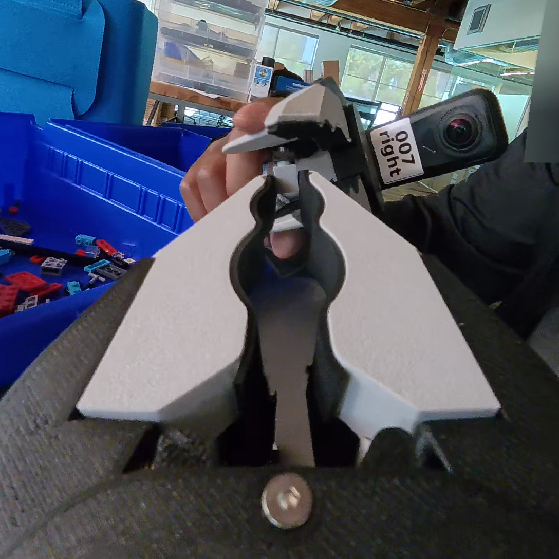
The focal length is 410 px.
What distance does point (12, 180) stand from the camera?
0.453 metres

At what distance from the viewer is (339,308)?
8.3 centimetres

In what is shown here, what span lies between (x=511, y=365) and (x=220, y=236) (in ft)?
0.218

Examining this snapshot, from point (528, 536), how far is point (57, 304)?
24.0cm

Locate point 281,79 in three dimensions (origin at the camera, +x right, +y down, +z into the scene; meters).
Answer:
(0.011, -0.822, 1.579)

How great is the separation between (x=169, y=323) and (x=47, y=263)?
12.66 inches

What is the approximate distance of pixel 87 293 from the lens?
0.252 m

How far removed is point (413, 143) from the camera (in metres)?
0.260

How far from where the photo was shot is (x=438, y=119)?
246 mm

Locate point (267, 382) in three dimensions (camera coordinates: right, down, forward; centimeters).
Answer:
(-0.7, 6.8, 30.4)

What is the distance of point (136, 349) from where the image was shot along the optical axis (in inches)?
3.02

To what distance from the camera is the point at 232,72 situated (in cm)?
158.7

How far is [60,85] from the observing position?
19.38 inches

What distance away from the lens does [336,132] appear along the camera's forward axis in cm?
19.1

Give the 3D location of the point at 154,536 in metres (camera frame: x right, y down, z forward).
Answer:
(-0.014, 0.028, 0.052)
